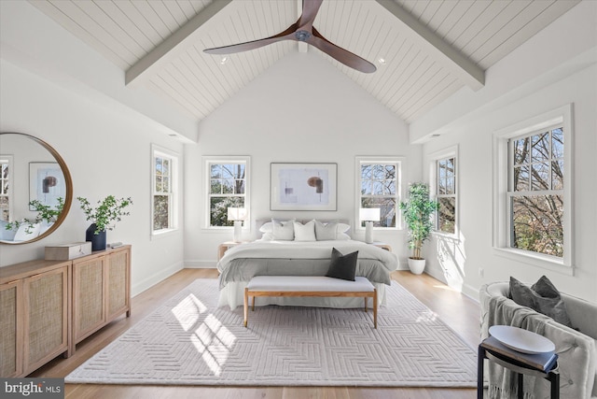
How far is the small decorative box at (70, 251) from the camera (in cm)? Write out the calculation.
Edges: (44, 254), (91, 249)
True span ≈ 41.6 cm
Span in pixels = √((91 - 44)² + (254 - 249)²) = 47 px
Focal length ≈ 290 px
Distance = focal length × true span / span in pixels = 290 × 41.6 / 47 = 256.7 cm
